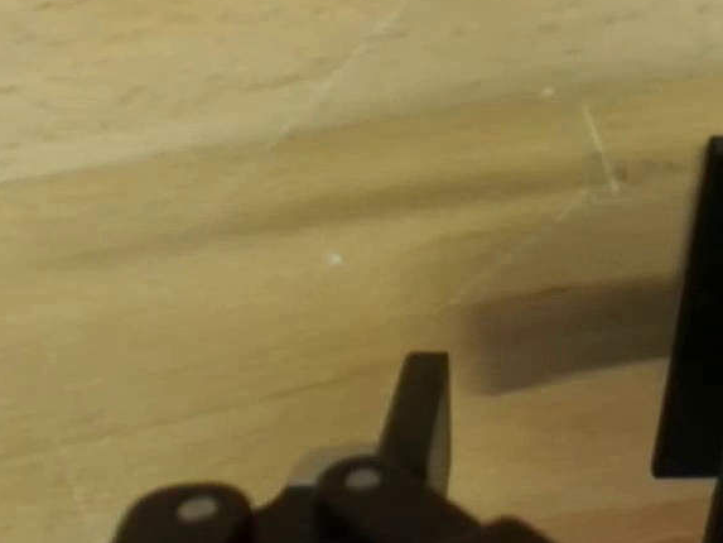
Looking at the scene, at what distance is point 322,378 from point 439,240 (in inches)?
1.43

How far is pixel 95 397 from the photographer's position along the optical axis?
17.7 cm

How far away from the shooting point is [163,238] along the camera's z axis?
15.7 cm

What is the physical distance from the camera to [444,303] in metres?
0.161

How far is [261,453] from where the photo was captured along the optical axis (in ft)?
0.601

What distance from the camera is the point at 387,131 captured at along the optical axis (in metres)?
0.144

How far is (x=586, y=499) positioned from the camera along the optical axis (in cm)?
18.6

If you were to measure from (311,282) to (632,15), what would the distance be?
69 mm

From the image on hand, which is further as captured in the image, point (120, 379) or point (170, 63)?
point (120, 379)

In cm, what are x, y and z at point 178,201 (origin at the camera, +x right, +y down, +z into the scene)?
(-2.8, -1.1, 15.3)

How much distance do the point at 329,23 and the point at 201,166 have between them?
31 millimetres

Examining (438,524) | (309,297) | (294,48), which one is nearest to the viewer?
(438,524)

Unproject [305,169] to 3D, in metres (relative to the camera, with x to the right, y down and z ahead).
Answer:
(-0.008, -0.016, 0.149)

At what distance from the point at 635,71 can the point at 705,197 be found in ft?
0.078

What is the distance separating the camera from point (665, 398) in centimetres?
16.1

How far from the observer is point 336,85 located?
14.0 centimetres

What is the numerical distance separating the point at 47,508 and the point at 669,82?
5.61 inches

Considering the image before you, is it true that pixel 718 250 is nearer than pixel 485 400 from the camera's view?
Yes

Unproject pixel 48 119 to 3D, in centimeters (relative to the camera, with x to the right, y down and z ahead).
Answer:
(-4.5, -2.3, 14.7)

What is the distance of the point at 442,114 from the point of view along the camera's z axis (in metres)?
0.141

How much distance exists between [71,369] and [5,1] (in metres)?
0.065

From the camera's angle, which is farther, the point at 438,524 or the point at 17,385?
the point at 17,385

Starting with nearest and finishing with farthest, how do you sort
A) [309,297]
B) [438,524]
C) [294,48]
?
[438,524] → [294,48] → [309,297]
